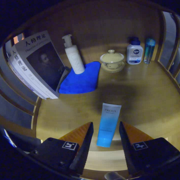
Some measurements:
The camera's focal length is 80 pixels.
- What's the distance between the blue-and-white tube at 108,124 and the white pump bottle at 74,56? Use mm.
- ~260mm
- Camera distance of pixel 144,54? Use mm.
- ~247mm
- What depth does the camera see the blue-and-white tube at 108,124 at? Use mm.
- ~155mm
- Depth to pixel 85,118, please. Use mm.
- ~202mm
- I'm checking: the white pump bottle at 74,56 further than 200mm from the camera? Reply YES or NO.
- YES
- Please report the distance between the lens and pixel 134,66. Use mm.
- ~275mm
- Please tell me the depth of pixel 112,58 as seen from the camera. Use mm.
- ~232mm
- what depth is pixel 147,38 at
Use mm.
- ~178mm
